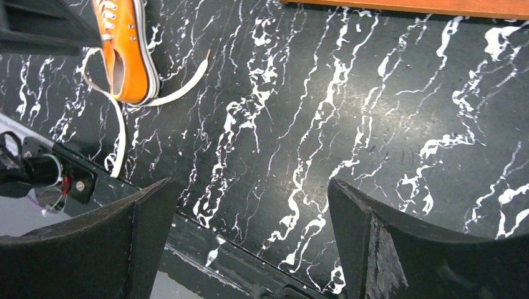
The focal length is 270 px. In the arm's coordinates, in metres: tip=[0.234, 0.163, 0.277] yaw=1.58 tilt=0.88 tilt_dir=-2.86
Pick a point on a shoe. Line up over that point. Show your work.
Shoe: at (120, 14)
Where the gripper would land: (314, 157)
Gap right in the image ≈ -0.293 m
Gap up in the image ≈ 0.227 m
Image right, in the arm's axes = (cos(yaw), sin(yaw)) = (cos(1.58), sin(1.58)) = (-0.009, 1.000)
Image up, in the arm's axes = (-sin(yaw), cos(yaw)) = (-1.000, -0.009)
Move = gap right × image right + gap up × image up = -0.293 × (-0.009, 1.000) + 0.227 × (-1.000, -0.009) = (-0.224, -0.295) m
Target = tip + move = (0.234, 0.163) + (-0.224, -0.295) = (0.010, -0.132) m
Length of the move = √((-0.224)² + (-0.295)²) = 0.370 m
Lined up before moving (within 0.02 m)? 0.370 ≥ 0.02, so no
